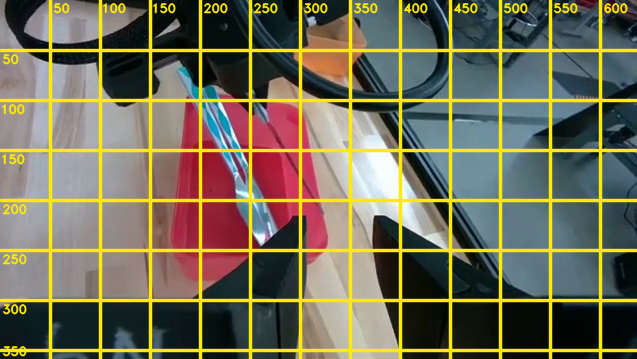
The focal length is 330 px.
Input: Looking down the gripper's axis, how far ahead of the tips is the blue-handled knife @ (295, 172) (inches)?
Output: 10.0
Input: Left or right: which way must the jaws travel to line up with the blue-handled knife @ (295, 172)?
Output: left
